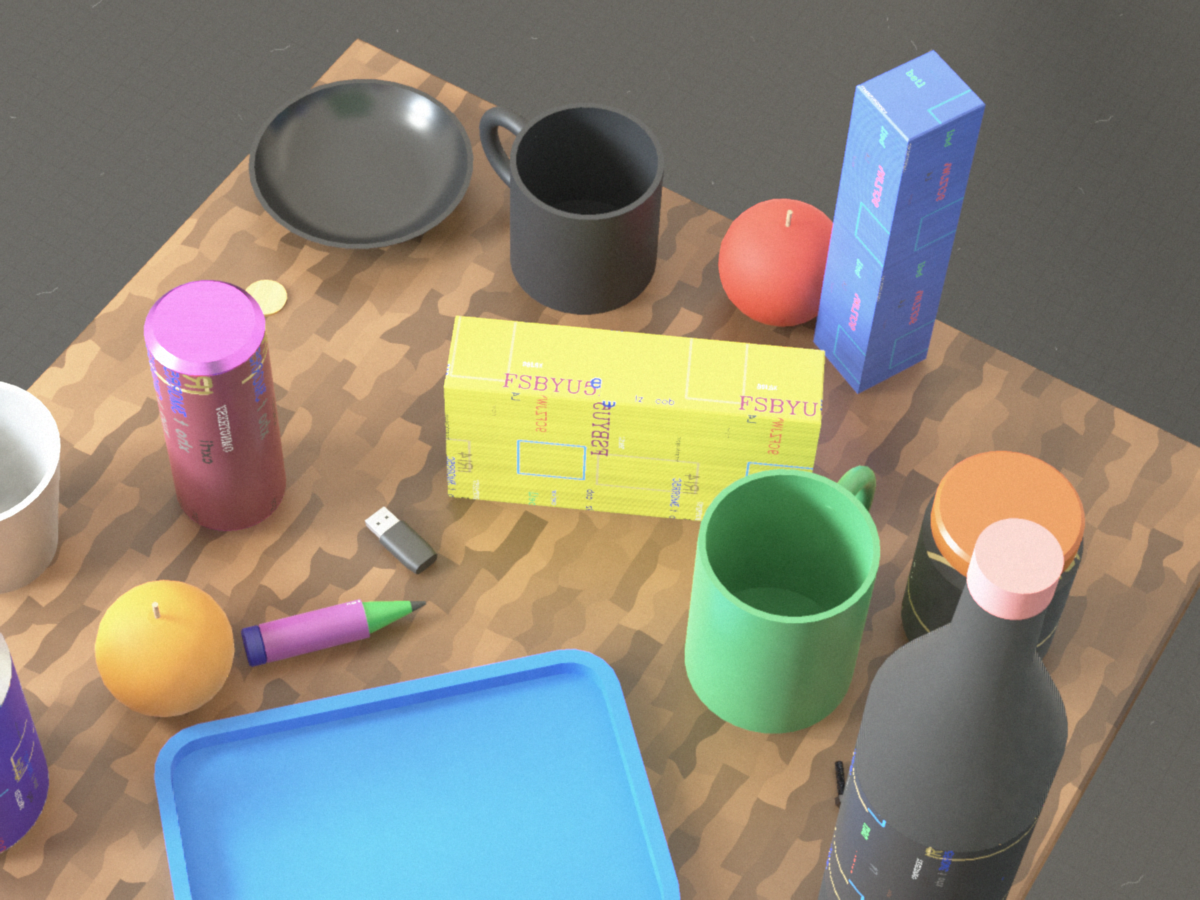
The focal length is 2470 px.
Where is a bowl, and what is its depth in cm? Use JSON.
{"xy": [360, 163], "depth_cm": 131.5}
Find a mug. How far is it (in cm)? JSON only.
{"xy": [786, 572], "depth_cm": 116.0}
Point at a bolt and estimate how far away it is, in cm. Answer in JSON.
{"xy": [840, 782], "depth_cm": 111.4}
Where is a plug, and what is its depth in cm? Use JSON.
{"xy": [402, 541], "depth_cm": 117.6}
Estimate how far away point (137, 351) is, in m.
1.245
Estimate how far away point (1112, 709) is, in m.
1.146
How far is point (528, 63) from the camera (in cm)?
226.0
